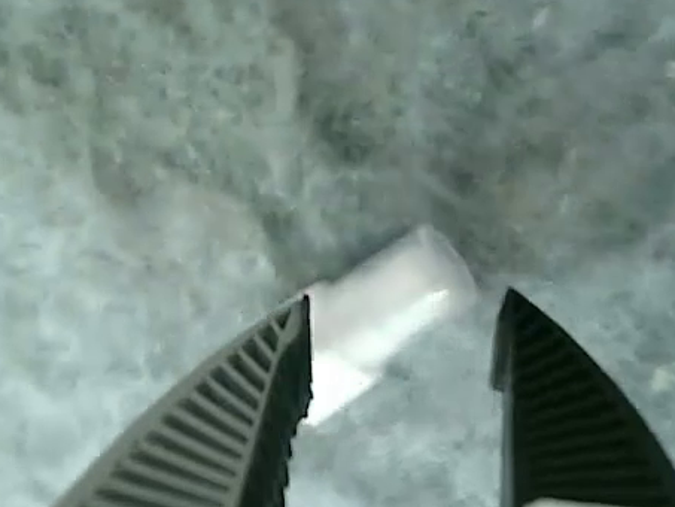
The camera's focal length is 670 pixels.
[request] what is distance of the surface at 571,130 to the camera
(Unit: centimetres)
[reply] 12.8cm
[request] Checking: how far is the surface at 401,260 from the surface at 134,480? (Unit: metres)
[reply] 0.068m
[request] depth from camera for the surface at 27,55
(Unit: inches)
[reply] 5.2in
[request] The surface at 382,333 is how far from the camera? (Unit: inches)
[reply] 5.5in
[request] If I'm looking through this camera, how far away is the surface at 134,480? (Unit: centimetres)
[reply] 8.9cm
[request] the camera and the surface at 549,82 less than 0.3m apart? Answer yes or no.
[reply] yes
